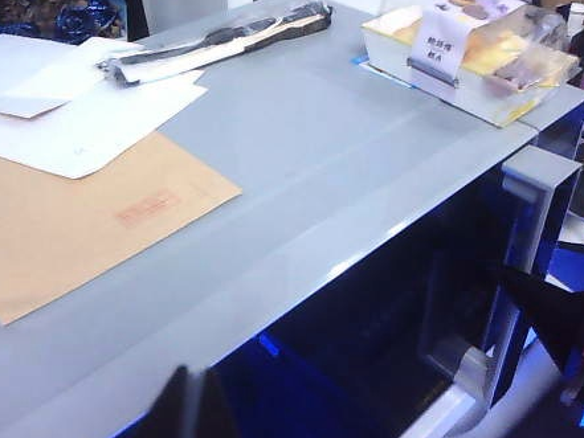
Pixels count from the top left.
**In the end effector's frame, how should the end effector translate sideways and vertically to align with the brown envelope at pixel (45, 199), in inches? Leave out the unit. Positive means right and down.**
-4.5, 4.9

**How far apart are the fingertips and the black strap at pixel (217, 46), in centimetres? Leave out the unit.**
42.2

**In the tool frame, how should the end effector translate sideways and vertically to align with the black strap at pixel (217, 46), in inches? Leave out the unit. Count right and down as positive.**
-1.0, 3.9

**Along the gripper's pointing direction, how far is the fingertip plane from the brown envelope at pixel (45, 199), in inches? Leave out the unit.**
8.8

